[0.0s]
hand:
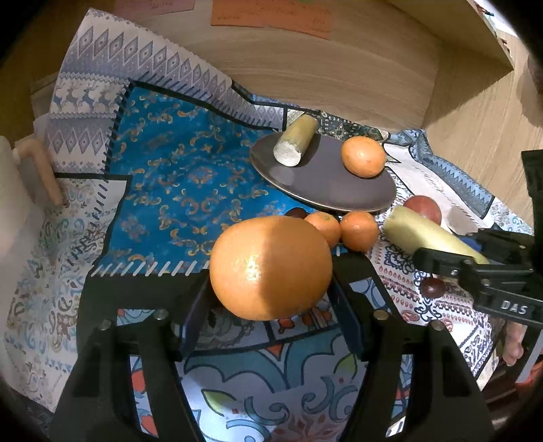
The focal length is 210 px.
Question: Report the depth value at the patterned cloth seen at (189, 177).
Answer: Close to 0.212 metres.

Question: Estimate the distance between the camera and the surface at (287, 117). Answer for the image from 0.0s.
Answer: About 0.331 metres from the camera.

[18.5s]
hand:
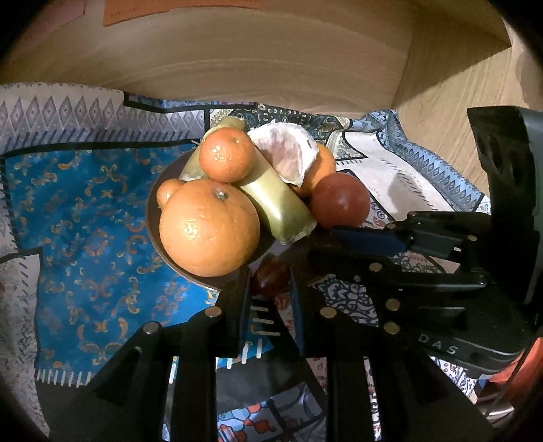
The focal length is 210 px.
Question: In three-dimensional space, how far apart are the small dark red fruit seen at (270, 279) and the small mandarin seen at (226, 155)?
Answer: approx 0.075 metres

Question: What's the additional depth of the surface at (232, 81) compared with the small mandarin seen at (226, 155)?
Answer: My estimate is 0.120 metres.

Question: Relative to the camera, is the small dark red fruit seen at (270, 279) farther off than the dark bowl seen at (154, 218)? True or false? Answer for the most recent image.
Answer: false

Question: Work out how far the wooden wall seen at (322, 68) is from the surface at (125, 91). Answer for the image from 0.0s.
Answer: Roughly 0.317 metres in a straight line.

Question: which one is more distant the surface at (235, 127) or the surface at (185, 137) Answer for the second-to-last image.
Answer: The surface at (235, 127) is the more distant one.

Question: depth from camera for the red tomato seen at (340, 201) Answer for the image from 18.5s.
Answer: I'd estimate 0.145 metres.

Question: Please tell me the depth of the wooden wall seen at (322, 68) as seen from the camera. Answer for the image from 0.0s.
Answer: Roughly 0.296 metres from the viewpoint.

